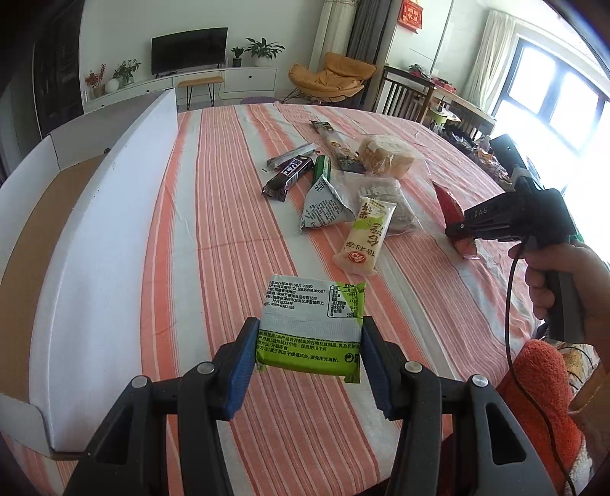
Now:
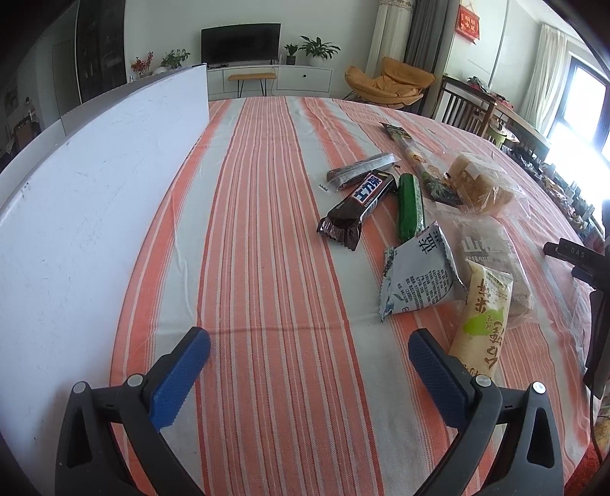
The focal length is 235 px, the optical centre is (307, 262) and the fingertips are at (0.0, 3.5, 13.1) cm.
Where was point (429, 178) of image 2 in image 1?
[341, 156]
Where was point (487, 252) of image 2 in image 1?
[376, 195]
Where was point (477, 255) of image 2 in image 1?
[368, 196]
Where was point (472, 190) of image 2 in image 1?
[373, 160]
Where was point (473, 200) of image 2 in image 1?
[373, 166]
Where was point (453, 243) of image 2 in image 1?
[354, 193]
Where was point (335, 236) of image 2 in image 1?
[271, 195]
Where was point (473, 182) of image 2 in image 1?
[373, 154]
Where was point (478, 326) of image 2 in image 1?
[361, 225]
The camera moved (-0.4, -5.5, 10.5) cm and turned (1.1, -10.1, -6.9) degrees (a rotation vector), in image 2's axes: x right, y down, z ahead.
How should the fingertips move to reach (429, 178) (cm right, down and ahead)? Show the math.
Match in image 1: (341, 156)
Lens distortion: too large to triangulate
Estimated depth ~ 22.1 cm
Right of the camera ~ 13.4 cm
Down from the camera ~ -9.1 cm
Offset = (right, down, depth) - fingertips = (13.4, -9.1, 22.1) - (0.0, 3.5, 13.1) = (13.4, -12.6, 9.0) cm
Between the fingers? no
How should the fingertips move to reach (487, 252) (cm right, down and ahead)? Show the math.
Match in image 1: (376, 195)
Lens distortion: too large to triangulate
Estimated depth ~ 14.9 cm
Right of the camera ~ 14.6 cm
Down from the camera ~ -0.7 cm
Offset = (right, down, depth) - fingertips = (14.6, -0.7, 14.9) - (0.0, 3.5, 13.1) = (14.6, -4.2, 1.8) cm
Between the fingers? no
